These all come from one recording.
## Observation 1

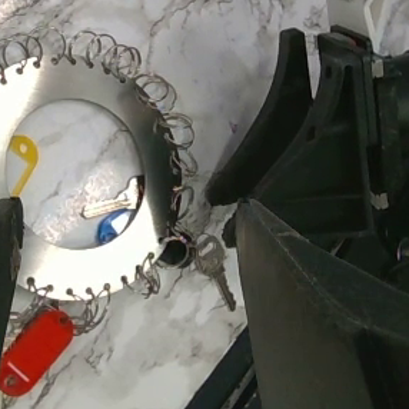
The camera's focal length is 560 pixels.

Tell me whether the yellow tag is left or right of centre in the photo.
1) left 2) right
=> 1)
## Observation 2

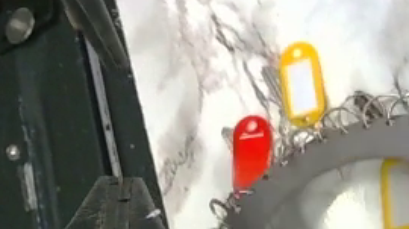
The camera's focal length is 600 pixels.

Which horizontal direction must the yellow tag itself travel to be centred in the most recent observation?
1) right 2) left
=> 2)
